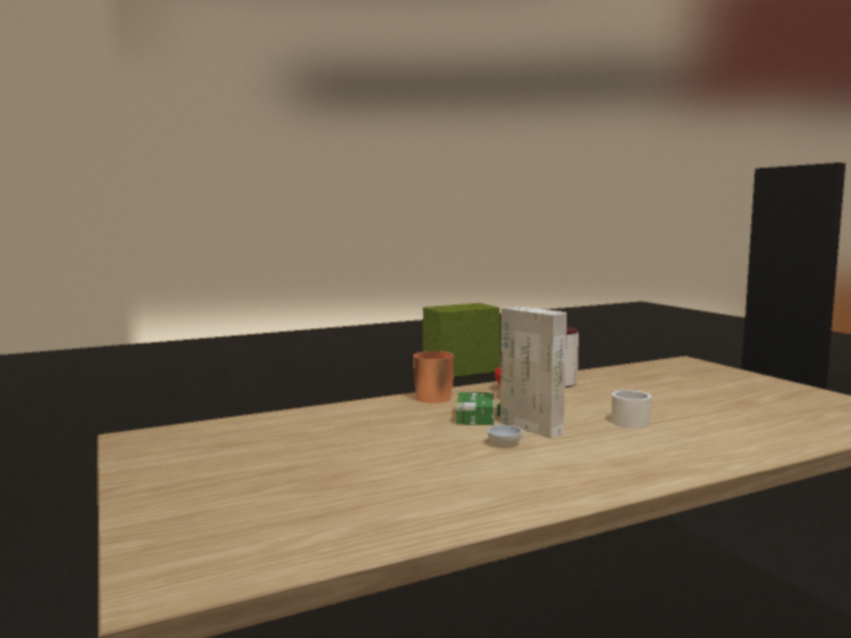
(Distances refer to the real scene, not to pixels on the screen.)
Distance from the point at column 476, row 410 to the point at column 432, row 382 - 14 centimeters
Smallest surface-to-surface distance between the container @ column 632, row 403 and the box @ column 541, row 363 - 10 centimeters
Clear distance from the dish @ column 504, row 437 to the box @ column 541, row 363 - 4 centimeters
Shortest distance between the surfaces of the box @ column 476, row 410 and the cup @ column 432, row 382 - 5 centimeters
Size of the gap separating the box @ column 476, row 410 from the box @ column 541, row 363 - 1 centimeter
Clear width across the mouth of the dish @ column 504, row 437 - 5 centimeters
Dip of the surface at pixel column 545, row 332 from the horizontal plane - 90°
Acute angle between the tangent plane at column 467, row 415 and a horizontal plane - 90°
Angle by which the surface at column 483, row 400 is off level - 1°
